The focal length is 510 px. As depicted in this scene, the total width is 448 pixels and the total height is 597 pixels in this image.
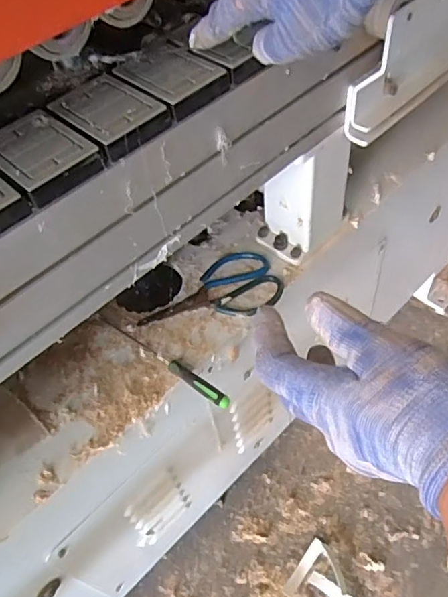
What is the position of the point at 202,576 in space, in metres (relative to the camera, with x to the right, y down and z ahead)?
(-0.043, 0.560, 1.018)

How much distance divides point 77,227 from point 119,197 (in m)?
0.040

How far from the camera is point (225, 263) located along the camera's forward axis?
0.708 meters

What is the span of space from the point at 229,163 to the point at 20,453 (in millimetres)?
391

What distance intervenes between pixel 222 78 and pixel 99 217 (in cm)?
14.9

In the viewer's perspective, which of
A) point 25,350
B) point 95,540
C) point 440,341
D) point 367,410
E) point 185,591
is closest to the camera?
point 367,410

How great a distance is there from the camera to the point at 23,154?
14.61 inches

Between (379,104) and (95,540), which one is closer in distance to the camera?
(379,104)

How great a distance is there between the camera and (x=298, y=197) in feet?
2.088

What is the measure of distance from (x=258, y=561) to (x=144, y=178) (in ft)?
2.907

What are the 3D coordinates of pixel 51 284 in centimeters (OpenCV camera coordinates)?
(-13.5, -1.1, 40.7)

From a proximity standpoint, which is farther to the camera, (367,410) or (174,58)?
(174,58)

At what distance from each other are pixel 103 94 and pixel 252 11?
13.7 cm

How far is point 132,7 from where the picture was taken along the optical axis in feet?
1.096

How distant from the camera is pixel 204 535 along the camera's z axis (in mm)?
1063

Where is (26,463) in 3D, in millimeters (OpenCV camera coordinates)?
(-218, 183, 569)

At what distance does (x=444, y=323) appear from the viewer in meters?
1.286

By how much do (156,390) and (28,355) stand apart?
0.204 meters

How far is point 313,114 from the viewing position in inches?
21.13

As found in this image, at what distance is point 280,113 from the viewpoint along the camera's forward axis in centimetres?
49.7

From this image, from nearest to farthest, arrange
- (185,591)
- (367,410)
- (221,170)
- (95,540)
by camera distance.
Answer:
(367,410) → (221,170) → (95,540) → (185,591)

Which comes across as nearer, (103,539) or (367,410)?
(367,410)

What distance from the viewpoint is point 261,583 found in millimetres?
1000
